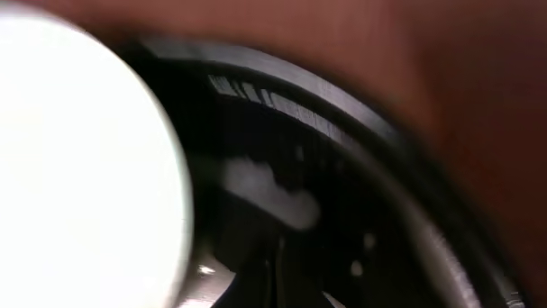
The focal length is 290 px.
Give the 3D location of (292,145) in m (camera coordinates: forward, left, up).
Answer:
(0.157, -0.010, 0.005)

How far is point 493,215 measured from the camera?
0.141 m

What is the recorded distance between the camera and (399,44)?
0.156 meters

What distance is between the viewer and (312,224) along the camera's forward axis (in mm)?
153

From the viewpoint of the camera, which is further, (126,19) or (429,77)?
(126,19)

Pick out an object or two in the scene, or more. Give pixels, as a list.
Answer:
- plate (66,159)

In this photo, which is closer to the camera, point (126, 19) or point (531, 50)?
point (531, 50)

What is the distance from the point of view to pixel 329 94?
0.155 meters

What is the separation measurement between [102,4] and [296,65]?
127 mm

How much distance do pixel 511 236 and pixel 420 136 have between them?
0.062 meters

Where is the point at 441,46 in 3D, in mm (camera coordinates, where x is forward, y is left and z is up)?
(154, -89, 57)

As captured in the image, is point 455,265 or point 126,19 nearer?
point 455,265

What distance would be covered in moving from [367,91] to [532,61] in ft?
0.277

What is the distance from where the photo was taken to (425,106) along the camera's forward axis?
15.1cm

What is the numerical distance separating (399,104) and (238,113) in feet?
0.281

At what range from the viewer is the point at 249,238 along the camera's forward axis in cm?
15.4

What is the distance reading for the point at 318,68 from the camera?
0.158 metres

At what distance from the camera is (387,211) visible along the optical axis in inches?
5.89
